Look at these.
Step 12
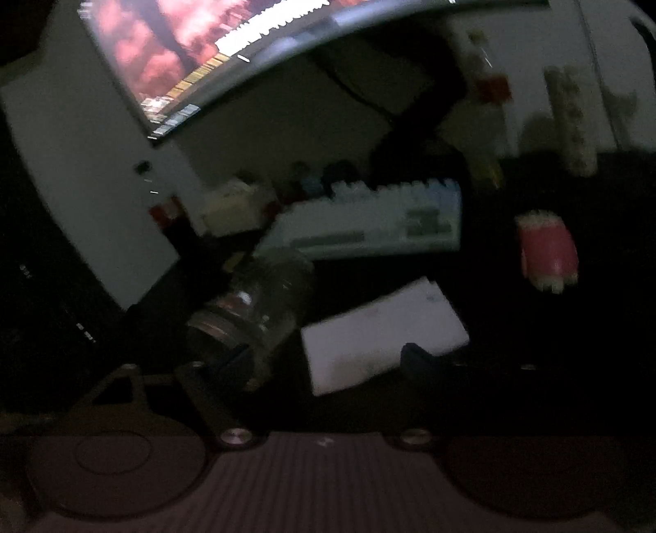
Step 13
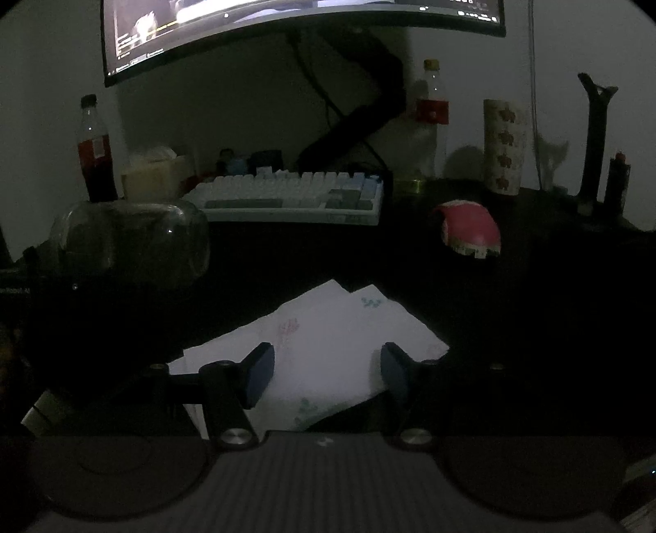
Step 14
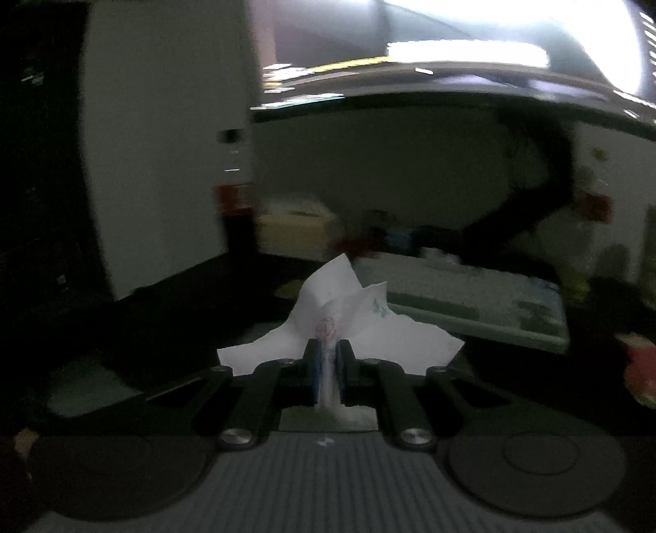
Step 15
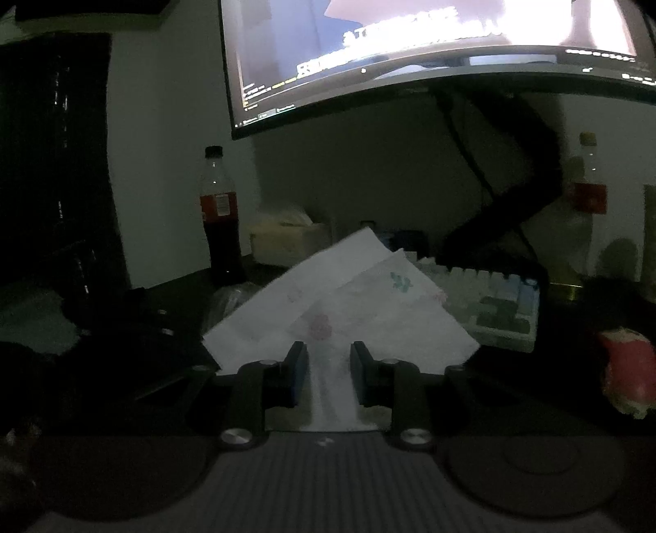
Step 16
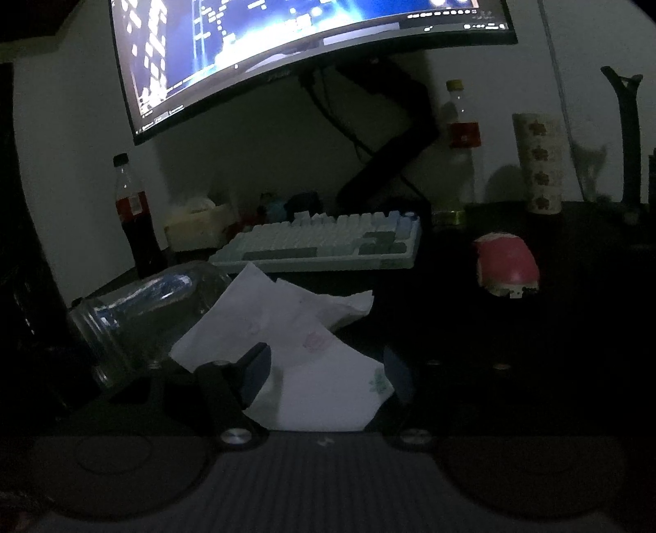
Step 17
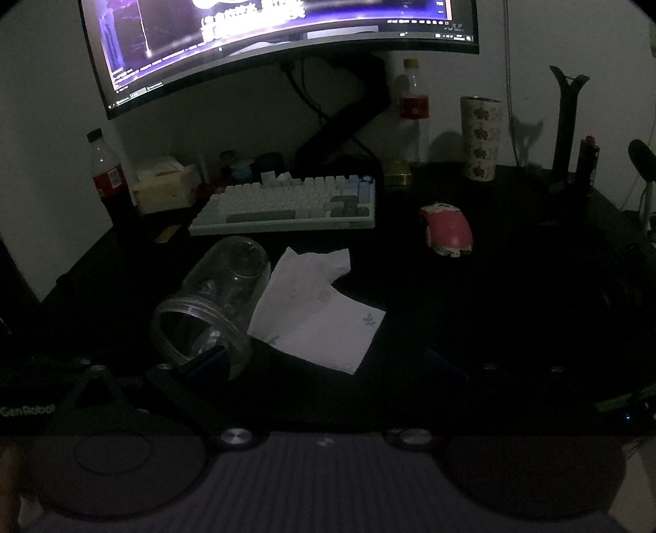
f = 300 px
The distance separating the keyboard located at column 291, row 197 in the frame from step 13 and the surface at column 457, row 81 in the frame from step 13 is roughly 42.5 centimetres.
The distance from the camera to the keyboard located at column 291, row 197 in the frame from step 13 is 38.3 centimetres.
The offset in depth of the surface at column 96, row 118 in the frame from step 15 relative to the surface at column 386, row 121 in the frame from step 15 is 36.0 centimetres.
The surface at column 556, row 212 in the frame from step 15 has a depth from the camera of 40.2 centimetres.
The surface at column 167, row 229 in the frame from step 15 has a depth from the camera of 116.4 centimetres.
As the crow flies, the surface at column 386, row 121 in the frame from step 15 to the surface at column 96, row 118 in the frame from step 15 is 120.2 centimetres.
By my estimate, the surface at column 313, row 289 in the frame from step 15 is 16.9 centimetres from the camera.
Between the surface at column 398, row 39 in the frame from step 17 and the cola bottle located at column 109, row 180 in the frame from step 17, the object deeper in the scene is the cola bottle located at column 109, row 180 in the frame from step 17.
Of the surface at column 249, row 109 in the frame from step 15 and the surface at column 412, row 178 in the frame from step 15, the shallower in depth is the surface at column 249, row 109 in the frame from step 15.
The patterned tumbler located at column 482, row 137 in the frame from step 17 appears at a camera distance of 45.2 centimetres.
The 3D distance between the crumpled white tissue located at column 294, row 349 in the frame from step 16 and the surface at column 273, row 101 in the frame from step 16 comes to 57.2 centimetres.
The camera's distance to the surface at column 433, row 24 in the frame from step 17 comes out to 28.0 centimetres.
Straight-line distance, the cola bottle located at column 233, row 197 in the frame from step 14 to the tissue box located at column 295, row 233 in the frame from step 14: 16.2 centimetres.
